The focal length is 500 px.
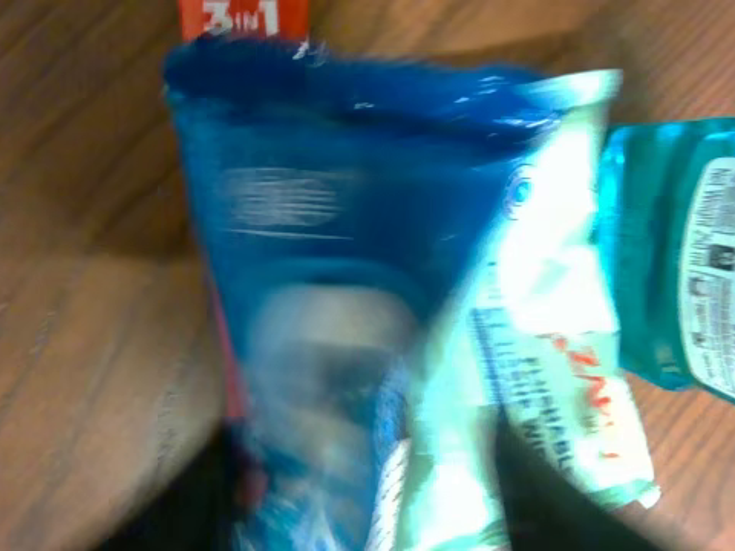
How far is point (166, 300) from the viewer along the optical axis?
5.34 inches

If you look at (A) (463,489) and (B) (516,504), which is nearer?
(B) (516,504)

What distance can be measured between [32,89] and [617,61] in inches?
6.46

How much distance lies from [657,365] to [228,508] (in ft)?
0.389

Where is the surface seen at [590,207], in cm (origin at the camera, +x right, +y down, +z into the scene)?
(6.5, -2.0, 14.7)

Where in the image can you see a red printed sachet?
(244,19)

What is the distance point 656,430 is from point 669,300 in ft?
0.292

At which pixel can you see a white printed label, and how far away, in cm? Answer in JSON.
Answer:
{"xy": [721, 262], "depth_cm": 11.4}

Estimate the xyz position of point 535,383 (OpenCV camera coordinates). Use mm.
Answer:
(46, 30, 140)

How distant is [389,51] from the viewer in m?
0.136

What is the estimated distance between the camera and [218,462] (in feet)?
0.251

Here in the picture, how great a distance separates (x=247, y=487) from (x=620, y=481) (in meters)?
0.111

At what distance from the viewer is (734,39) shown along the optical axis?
0.538ft

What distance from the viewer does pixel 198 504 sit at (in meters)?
0.067

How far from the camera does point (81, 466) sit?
0.138 meters

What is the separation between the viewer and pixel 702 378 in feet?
0.417

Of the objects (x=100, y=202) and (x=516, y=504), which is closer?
(x=516, y=504)

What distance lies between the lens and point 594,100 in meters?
0.144

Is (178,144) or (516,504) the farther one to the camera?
(178,144)

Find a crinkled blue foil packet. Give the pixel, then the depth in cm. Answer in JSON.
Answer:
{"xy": [322, 276], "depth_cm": 8.4}
